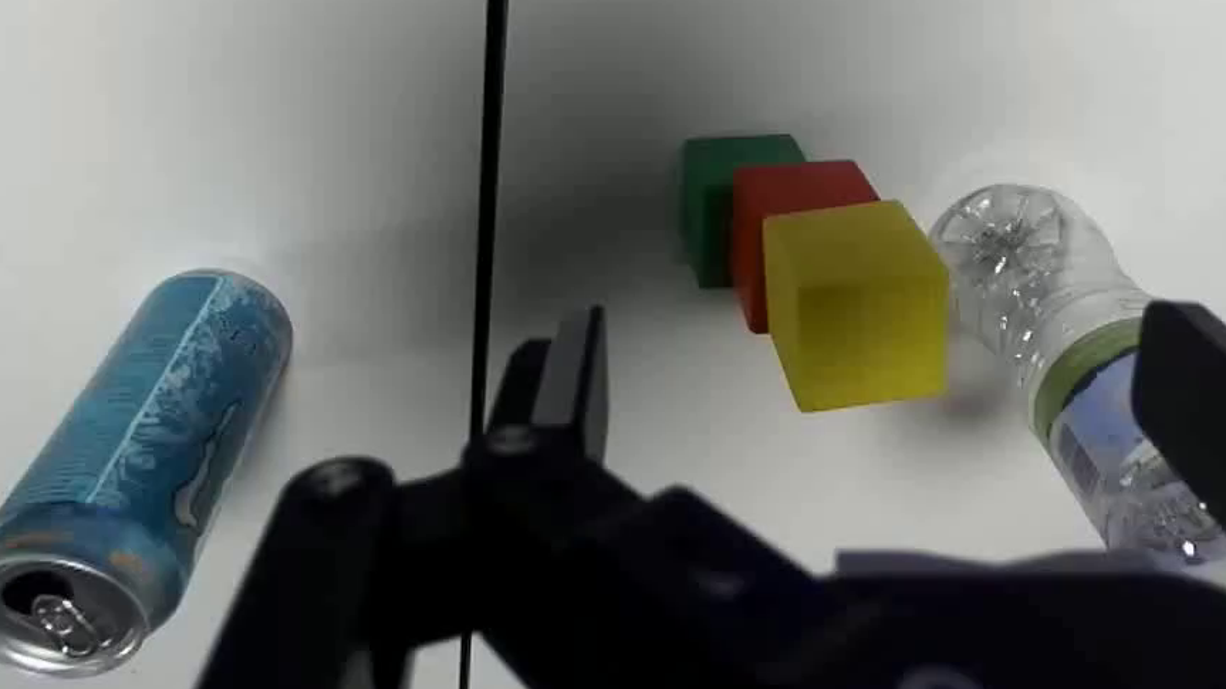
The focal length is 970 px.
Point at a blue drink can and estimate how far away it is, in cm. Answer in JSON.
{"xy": [91, 540], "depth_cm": 30.2}
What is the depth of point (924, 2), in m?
0.41
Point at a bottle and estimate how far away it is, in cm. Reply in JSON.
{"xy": [1050, 306], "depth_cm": 39.1}
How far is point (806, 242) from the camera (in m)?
0.32
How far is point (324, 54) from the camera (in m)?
0.40
